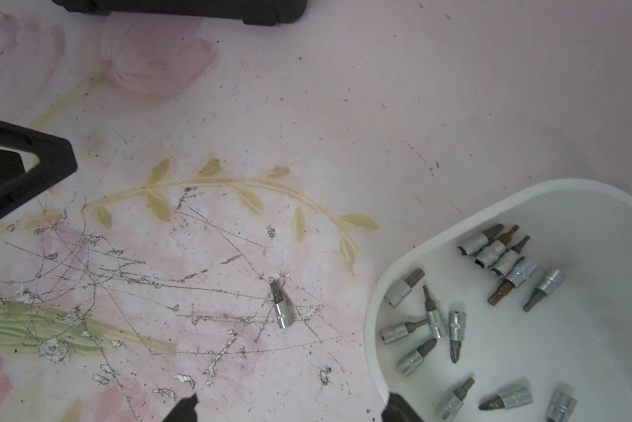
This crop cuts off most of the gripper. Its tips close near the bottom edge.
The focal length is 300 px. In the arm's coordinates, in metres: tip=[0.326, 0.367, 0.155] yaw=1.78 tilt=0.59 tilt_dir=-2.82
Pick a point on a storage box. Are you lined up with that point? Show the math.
Storage box: at (626, 350)
Spot straight below the gripper: (302, 335)
Offset right in the picture ≈ 0.211 m
Offset up in the picture ≈ -0.002 m
Picture right, in the arm's axes = (cos(yaw), sin(yaw)) = (cos(1.78), sin(1.78)) = (-0.208, 0.978)
Picture up, in the arm's axes = (-sin(yaw), cos(yaw)) = (-0.978, -0.208)
Move = offset right · picture right + offset up · picture up = 0.211 · (-0.208, 0.978) + (-0.002) · (-0.978, -0.208) = (-0.042, 0.207) m
New position = tip + move = (0.326, 0.367) + (-0.042, 0.207) = (0.284, 0.574) m
Distance to move = √((-0.042)² + 0.207²) = 0.211 m
Lined up (within 0.02 m)? 0.211 ≥ 0.02, so no
